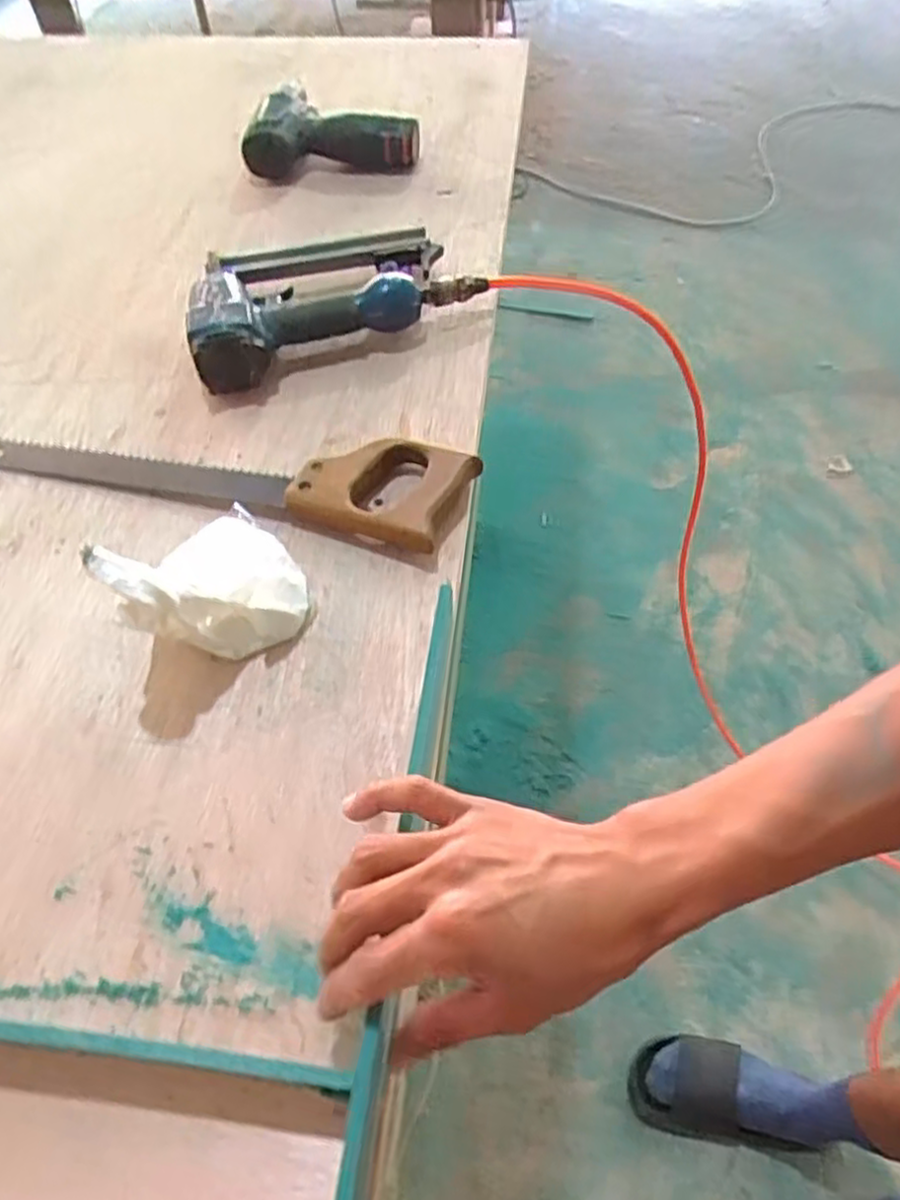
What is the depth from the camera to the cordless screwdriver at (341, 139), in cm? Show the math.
Edge pixels: (242, 136), (420, 135)
Real span across the line of sight ≈ 20.5 cm
Apparent span = sqrt((420 - 242)^2 + (136 - 135)^2) = 178 px
Focal length ≈ 750 px
Depth = focal length * real span / apparent span = 750 * 20.5 / 178 = 86.4 cm
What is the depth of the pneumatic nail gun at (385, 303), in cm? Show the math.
Edge pixels: (204, 387), (484, 279)
Real span across the line of sight ≈ 27.2 cm
Apparent span = sqrt((484 - 204)^2 + (387 - 279)^2) = 300 px
Depth = focal length * real span / apparent span = 750 * 27.2 / 300 = 68.0 cm
